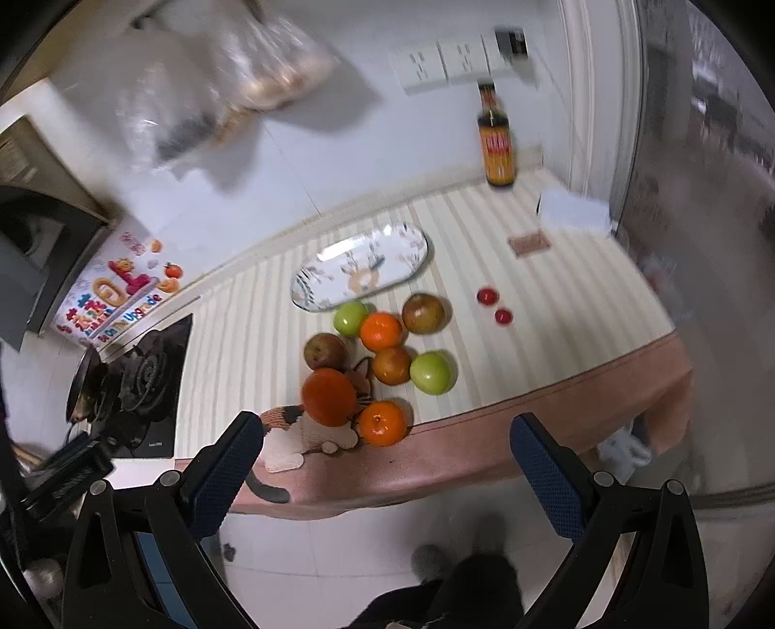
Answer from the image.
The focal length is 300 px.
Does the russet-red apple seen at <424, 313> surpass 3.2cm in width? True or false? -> True
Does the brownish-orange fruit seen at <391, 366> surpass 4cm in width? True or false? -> True
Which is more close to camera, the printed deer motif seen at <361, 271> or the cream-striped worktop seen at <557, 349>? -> cream-striped worktop
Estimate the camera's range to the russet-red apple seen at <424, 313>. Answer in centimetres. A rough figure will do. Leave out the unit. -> 44
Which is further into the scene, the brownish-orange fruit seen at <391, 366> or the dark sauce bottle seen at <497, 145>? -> dark sauce bottle
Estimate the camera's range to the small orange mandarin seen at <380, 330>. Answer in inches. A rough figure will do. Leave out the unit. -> 17
